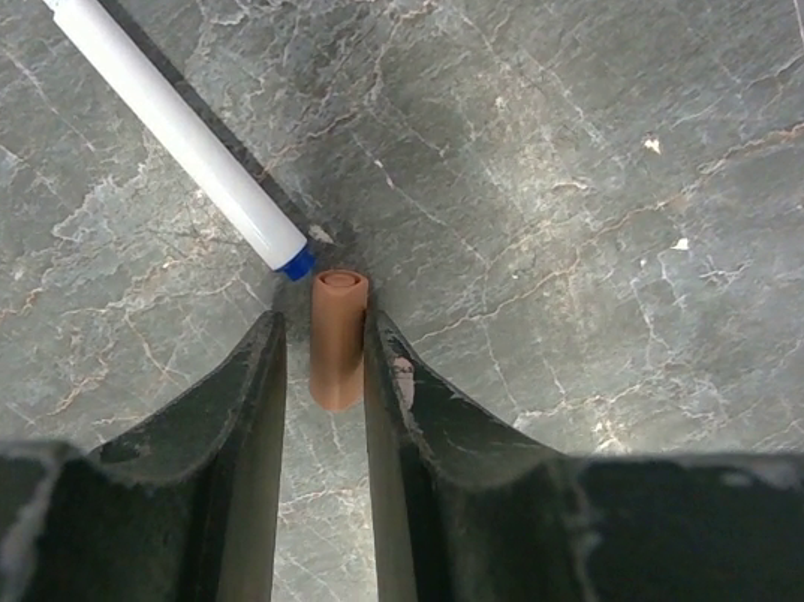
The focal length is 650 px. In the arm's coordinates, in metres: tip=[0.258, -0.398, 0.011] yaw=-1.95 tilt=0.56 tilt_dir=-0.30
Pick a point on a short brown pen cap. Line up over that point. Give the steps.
Short brown pen cap: at (339, 340)
Spot straight below the gripper: (323, 325)
Gap right in the picture ≈ 0.003 m
Gap up in the picture ≈ 0.000 m
Picture right, in the arm's axes = (cos(yaw), sin(yaw)) = (cos(-1.95), sin(-1.95)) = (-0.370, -0.929)
Picture up, in the arm's axes = (-sin(yaw), cos(yaw)) = (0.929, -0.370)
Move = gap right × picture right + gap up × picture up = 0.003 × (-0.370, -0.929) + 0.000 × (0.929, -0.370) = (-0.001, -0.003) m
Target = tip + move = (0.258, -0.398) + (-0.001, -0.003) = (0.257, -0.401) m
Distance to move = √((-0.001)² + (-0.003)²) = 0.003 m
Already lined up (within 0.02 m)? 0.003 < 0.02, so yes
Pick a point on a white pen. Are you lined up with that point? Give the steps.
White pen: at (157, 108)
Spot straight below the gripper: (323, 325)
Gap right in the picture ≈ -0.032 m
Gap up in the picture ≈ 0.051 m
Picture right, in the arm's axes = (cos(yaw), sin(yaw)) = (cos(-1.95), sin(-1.95)) = (-0.370, -0.929)
Picture up, in the arm's axes = (-sin(yaw), cos(yaw)) = (0.929, -0.370)
Move = gap right × picture right + gap up × picture up = -0.032 × (-0.370, -0.929) + 0.051 × (0.929, -0.370) = (0.059, 0.011) m
Target = tip + move = (0.258, -0.398) + (0.059, 0.011) = (0.317, -0.387) m
Distance to move = √(0.059² + 0.011²) = 0.060 m
Lined up (within 0.02 m)? 0.060 ≥ 0.02, so no
